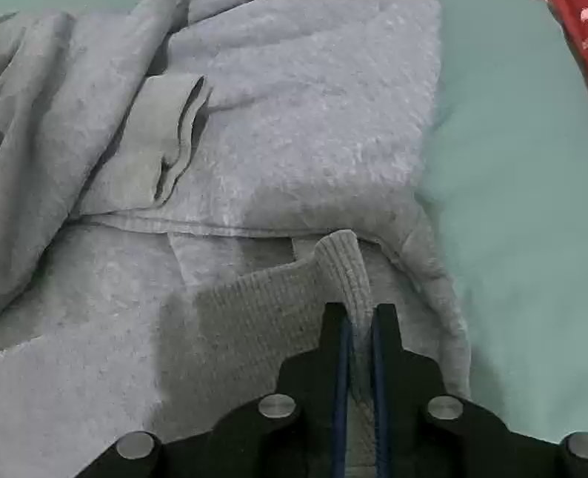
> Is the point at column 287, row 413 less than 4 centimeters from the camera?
nope
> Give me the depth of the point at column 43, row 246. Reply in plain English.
The camera sees the point at column 43, row 246 at a depth of 21.9 centimeters.
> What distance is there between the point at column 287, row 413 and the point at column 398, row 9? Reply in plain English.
Measured point to point, the point at column 287, row 413 and the point at column 398, row 9 are 27.5 centimeters apart.
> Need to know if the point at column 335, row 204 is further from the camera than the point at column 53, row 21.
nope
